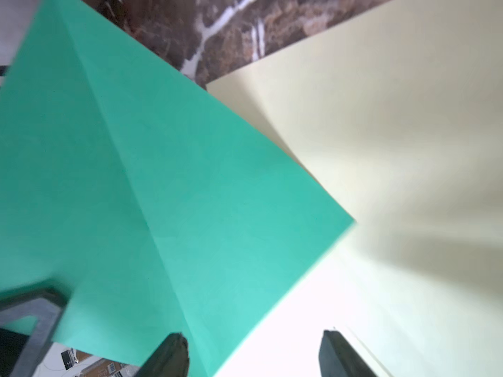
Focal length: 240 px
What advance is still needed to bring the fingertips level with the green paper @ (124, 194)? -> I'd say 4.4cm.
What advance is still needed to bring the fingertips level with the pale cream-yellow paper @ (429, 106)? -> I'd say 3.0cm.
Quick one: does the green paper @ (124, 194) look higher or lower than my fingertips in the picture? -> In the picture, the green paper @ (124, 194) appears higher than the fingertips.
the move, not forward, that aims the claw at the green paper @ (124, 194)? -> Needs 6.4cm left and 4.2cm up to point at the green paper @ (124, 194).
